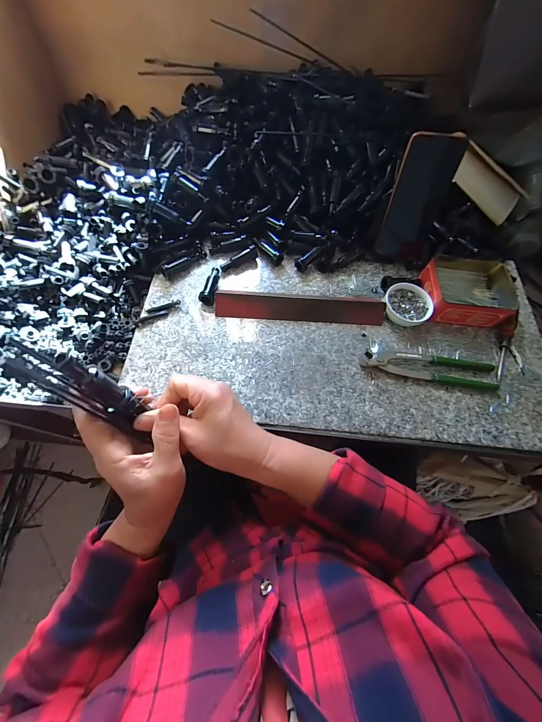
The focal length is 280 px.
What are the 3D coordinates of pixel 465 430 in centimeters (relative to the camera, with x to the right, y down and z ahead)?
(26.8, 9.6, 37.8)

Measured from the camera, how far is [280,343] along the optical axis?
412mm

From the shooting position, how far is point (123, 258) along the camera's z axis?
435 mm

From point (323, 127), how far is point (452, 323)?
394 millimetres

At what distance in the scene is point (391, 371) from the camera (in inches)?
15.85

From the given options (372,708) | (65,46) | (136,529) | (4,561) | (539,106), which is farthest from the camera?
(4,561)

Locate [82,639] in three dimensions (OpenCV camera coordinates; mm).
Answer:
(-156, 230, 227)

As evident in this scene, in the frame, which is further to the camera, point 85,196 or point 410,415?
point 85,196

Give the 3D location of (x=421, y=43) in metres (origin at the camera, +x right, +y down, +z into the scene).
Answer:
(0.259, -0.549, 0.474)

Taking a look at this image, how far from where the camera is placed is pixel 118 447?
0.742 feet

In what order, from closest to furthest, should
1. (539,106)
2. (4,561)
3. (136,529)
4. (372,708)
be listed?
(372,708) < (136,529) < (539,106) < (4,561)

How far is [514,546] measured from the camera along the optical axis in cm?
96.4

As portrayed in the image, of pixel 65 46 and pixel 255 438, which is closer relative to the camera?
pixel 255 438

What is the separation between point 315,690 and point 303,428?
8.84 inches

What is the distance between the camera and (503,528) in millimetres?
986

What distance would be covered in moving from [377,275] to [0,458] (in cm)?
145.7

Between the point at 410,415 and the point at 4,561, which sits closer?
the point at 410,415

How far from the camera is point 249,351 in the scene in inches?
15.88

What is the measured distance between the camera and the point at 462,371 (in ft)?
1.370

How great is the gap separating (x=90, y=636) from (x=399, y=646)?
0.244 meters

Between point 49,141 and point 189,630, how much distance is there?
2.576 feet

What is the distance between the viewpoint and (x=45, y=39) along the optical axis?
48.1cm

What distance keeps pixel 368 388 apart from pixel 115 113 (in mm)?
741
